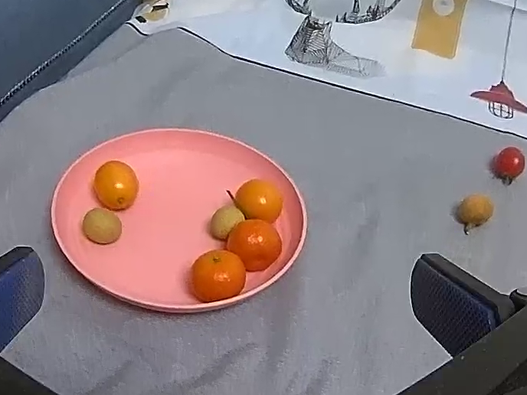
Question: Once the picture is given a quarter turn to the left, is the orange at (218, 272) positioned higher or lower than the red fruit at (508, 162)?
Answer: lower

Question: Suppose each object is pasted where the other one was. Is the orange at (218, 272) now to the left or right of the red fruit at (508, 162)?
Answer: right

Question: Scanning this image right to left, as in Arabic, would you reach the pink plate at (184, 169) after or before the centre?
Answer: after

